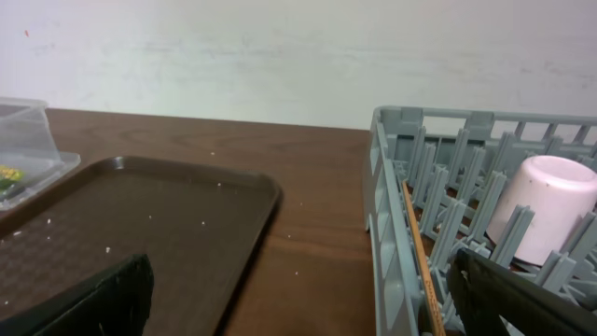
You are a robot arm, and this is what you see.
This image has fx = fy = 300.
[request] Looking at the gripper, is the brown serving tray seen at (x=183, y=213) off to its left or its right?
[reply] left
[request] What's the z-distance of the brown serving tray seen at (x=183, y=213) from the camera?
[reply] approximately 378 mm
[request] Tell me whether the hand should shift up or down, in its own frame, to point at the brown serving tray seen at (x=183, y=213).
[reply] down
